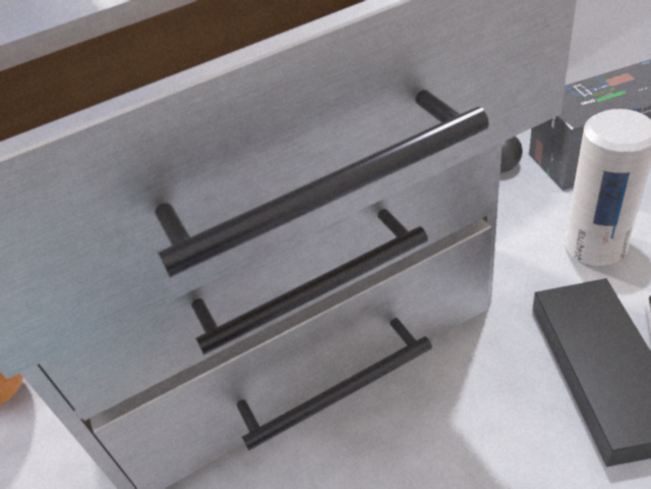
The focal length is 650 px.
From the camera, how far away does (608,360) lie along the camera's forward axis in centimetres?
47.9

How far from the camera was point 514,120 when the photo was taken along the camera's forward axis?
0.339 metres

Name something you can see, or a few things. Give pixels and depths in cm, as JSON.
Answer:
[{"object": "box", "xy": [601, 365], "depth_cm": 47.7}, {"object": "can", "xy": [608, 185], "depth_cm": 50.6}]

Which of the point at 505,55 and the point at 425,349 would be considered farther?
the point at 425,349

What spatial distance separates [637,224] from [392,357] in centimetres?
29.9

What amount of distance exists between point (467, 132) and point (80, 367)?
246 millimetres

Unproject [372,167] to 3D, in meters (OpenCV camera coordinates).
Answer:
(0.019, -0.031, 0.261)

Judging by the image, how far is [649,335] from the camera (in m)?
0.515

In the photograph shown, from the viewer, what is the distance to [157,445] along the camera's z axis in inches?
17.25

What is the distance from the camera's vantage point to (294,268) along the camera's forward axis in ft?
1.312

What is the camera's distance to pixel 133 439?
0.423 metres

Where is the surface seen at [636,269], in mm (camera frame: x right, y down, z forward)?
(272, 22, 566)

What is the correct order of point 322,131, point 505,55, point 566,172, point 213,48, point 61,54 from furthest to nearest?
1. point 566,172
2. point 213,48
3. point 61,54
4. point 505,55
5. point 322,131

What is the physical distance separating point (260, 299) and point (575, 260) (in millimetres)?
322

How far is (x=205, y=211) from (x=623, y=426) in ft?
1.096

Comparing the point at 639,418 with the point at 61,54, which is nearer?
the point at 61,54

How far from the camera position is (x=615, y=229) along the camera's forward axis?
0.537 metres

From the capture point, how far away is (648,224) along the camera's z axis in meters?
0.600
